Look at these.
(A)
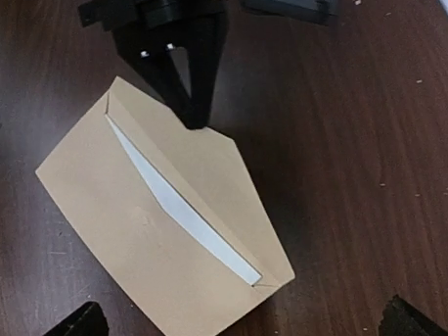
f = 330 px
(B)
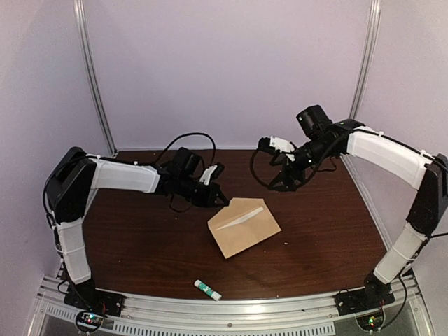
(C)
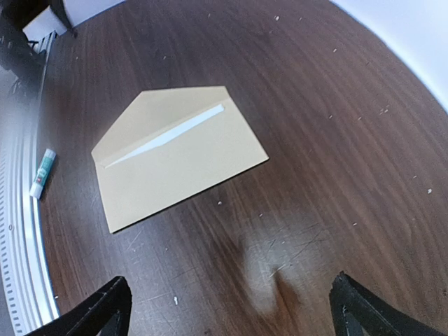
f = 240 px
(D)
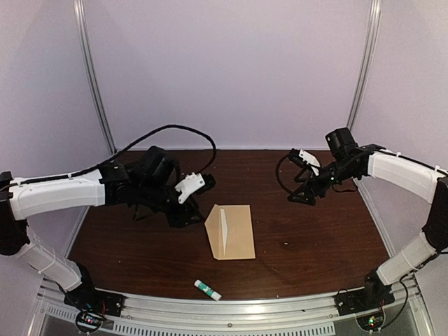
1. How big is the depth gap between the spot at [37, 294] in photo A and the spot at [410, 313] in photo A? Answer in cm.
approx. 19 centimeters
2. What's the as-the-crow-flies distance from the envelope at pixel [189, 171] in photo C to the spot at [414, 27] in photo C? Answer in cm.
approx. 49 centimeters
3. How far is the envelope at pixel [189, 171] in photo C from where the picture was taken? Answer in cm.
approx. 29 centimeters
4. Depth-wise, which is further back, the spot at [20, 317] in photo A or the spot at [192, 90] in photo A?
the spot at [20, 317] in photo A
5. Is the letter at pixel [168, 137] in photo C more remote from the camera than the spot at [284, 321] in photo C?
yes
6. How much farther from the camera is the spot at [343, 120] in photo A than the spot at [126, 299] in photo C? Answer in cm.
25 centimeters
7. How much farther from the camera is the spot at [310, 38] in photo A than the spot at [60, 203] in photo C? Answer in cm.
7 centimeters
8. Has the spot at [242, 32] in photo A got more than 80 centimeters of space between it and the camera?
no
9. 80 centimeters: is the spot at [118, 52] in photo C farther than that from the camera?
no
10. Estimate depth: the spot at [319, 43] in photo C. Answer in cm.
approx. 37 centimeters
